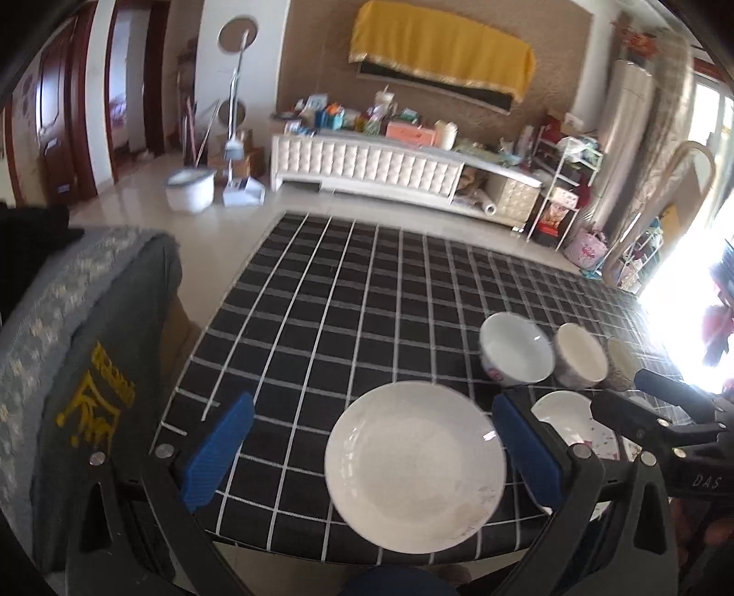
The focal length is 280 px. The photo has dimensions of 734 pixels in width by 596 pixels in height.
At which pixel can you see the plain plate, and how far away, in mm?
[415,466], 245 mm

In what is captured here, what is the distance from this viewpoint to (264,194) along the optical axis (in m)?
1.510

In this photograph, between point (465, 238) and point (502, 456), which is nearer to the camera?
point (502, 456)

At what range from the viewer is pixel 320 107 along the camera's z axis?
134.2 centimetres

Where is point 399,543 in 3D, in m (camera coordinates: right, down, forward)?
(0.023, 0.199, 0.174)

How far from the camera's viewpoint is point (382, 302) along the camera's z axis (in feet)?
1.356

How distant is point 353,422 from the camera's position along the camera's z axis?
252 mm

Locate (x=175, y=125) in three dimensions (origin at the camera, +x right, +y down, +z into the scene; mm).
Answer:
(-2118, -1966, 2006)

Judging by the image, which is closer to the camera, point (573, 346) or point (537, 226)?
point (573, 346)

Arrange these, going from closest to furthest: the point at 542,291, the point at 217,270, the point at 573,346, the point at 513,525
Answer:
the point at 513,525 < the point at 573,346 < the point at 542,291 < the point at 217,270

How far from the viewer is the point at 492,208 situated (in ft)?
5.354

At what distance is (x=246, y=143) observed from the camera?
144.5 centimetres

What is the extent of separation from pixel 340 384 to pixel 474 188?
1.859 m

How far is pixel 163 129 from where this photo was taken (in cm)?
199.2

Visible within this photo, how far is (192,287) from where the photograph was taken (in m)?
0.942

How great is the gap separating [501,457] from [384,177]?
1.590 meters

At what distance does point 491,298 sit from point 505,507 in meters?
0.345

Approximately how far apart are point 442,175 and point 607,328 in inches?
52.30
